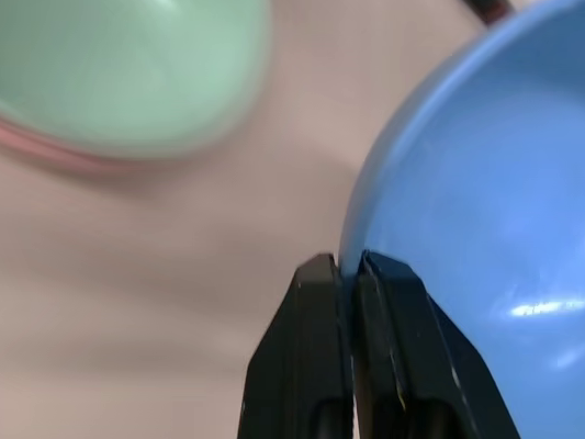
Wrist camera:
The depth of the point at <560, 204> is 12.6 cm.
The point at <370, 335> has a depth from the camera of 6.9 cm.
Measured from the camera, the point at <389, 232> is 11.2 cm away.
The distance from the camera to the point at <492, 177> is 11.9 cm.
A string stretched from the point at <370, 335> to the point at <560, 204> would measure 9.1 cm.
